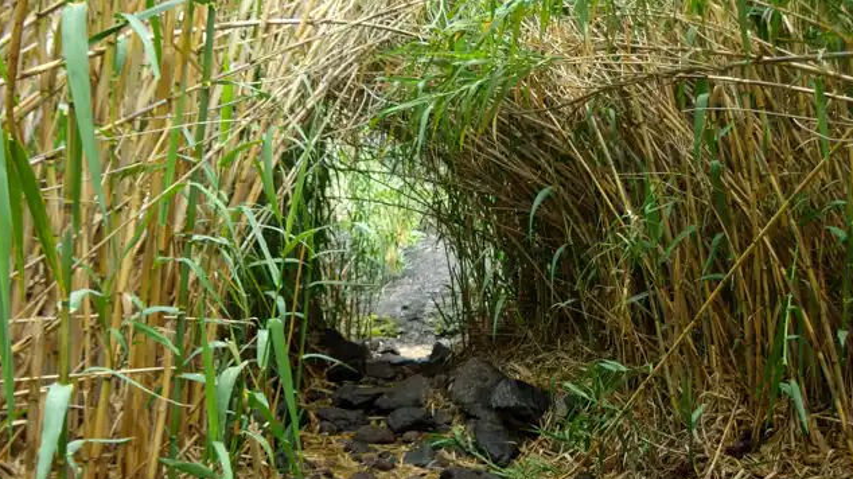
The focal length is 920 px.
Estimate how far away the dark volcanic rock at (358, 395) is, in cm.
296.9
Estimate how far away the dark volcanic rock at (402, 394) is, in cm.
291.2
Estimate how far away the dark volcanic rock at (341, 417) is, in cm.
283.2
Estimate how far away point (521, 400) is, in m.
2.668
